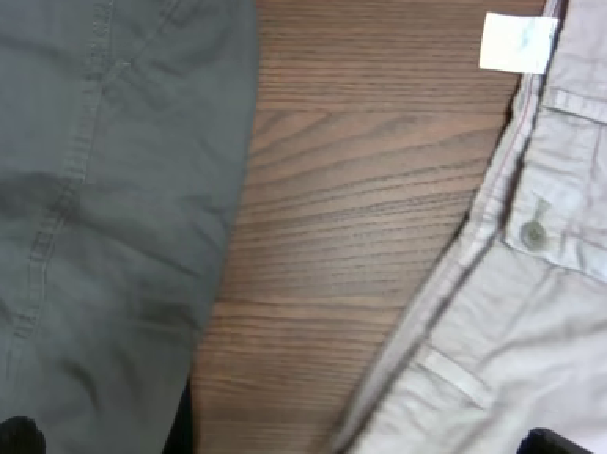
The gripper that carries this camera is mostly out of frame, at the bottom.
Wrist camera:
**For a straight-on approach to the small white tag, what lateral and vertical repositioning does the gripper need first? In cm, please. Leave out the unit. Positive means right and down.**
+15.3, -6.0

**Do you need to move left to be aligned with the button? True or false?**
False

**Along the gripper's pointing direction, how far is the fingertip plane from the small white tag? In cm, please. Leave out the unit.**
29.2

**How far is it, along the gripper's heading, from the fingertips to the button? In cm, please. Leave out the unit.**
23.6

